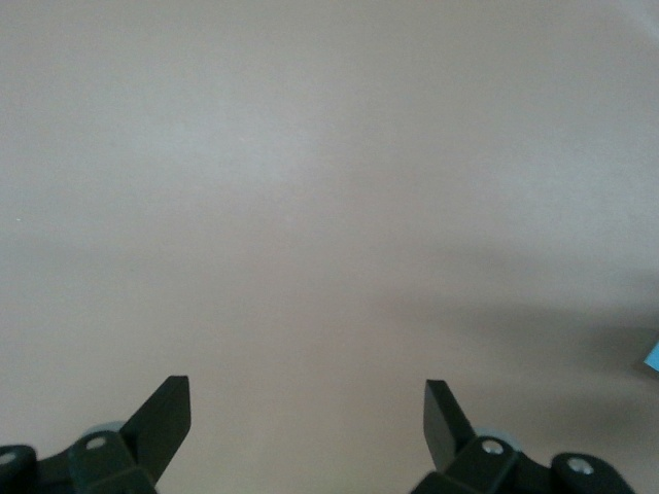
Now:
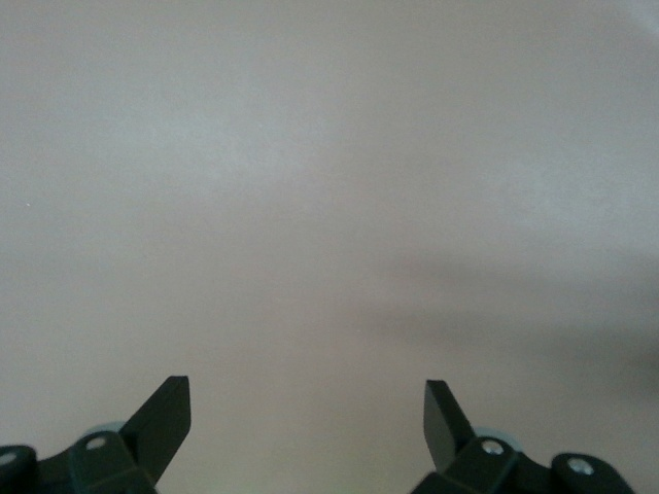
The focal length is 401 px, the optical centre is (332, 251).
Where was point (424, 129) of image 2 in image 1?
[405, 139]
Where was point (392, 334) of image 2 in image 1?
[374, 349]
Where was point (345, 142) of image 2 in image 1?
[324, 153]
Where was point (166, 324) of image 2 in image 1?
[150, 336]
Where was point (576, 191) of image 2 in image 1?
[565, 202]
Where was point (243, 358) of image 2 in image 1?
[226, 370]
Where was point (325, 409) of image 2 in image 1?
[308, 421]
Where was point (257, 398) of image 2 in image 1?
[240, 410]
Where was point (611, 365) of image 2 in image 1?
[603, 383]
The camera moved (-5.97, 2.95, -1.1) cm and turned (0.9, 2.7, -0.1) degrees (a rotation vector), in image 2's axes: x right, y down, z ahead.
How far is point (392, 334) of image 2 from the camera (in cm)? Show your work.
Same point in image 1: (374, 349)
Lens distortion: small
With the camera's turn undone = (374, 349) rotated by (-0.9, -2.7, 0.1) degrees = (355, 355)
Parallax in x = 355 - 392 = -37 px
Pixels from centre = 355 - 332 = 23 px
Depth = (focal length * move right - pixels from centre * move ahead) / parallax = (401 * (-5.97) - 23 * (-1.1)) / (-37) = (-2393.97 - (-25.3)) / (-37) = -2368.67 / (-37) = 64.0 cm
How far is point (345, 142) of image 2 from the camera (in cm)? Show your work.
Same point in image 1: (324, 153)
Lens distortion: small
With the camera's turn undone = (324, 153) rotated by (-0.9, -2.7, 0.1) degrees = (305, 159)
Parallax in x = 305 - 345 = -40 px
Pixels from centre = 305 - 332 = -27 px
Depth = (focal length * move right - pixels from centre * move ahead) / parallax = (401 * (-5.97) - (-27) * (-1.1)) / (-40) = (-2393.97 - 29.7) / (-40) = -2423.67 / (-40) = 60.6 cm
